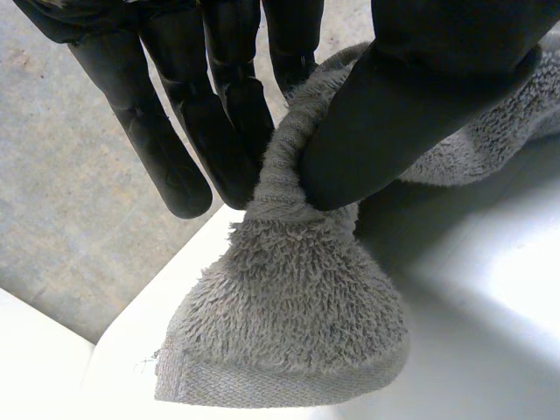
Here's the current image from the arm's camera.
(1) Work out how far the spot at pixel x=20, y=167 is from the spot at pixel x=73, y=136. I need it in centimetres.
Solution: 10.0 cm.
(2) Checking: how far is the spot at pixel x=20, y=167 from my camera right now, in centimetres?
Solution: 57.7 cm.
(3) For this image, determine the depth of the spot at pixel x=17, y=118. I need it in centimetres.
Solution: 56.3 cm.
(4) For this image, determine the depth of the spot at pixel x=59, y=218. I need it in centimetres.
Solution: 61.0 cm.
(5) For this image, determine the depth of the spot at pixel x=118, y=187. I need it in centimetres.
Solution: 63.3 cm.
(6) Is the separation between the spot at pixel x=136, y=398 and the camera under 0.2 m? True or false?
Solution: False.
